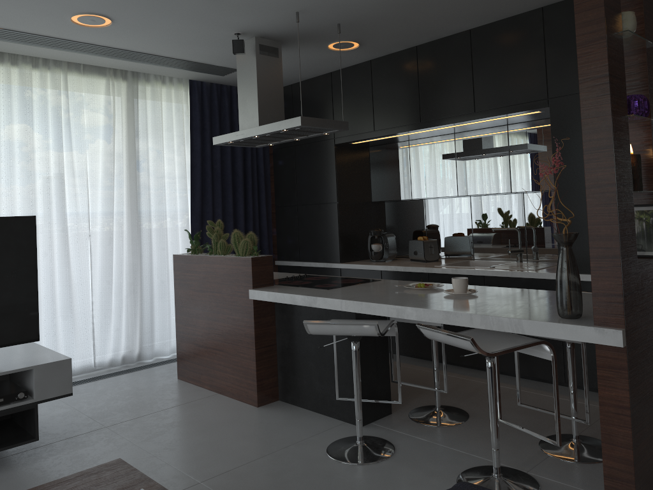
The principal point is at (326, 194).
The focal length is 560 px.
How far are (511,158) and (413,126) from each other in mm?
819

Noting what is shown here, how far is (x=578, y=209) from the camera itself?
364cm

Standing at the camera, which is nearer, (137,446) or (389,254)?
(137,446)

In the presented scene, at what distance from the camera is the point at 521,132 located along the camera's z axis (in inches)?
174

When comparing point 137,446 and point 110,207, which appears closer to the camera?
point 137,446

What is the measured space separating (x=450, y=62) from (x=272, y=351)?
2.51 meters

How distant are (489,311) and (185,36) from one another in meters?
2.89

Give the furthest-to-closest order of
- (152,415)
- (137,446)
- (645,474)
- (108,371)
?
(108,371) → (152,415) → (137,446) → (645,474)

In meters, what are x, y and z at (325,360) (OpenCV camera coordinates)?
(-0.01, 1.01, 3.42)

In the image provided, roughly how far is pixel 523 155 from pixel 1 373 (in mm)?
3748

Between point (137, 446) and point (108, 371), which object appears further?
point (108, 371)

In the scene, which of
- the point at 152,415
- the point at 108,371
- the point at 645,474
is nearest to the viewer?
the point at 645,474

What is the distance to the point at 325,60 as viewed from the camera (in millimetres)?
4879

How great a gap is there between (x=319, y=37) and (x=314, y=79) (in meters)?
1.19

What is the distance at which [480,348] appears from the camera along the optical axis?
2239mm

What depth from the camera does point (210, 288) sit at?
13.2 feet

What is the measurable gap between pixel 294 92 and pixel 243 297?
102 inches

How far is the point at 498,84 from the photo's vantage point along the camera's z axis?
4039mm

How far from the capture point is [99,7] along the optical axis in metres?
3.46

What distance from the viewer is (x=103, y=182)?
4.82 meters

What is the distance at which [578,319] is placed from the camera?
2.23 meters

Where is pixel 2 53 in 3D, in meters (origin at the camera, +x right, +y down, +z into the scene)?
(-2.49, -1.08, 4.34)

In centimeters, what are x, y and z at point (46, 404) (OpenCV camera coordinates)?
(-193, 145, 388)
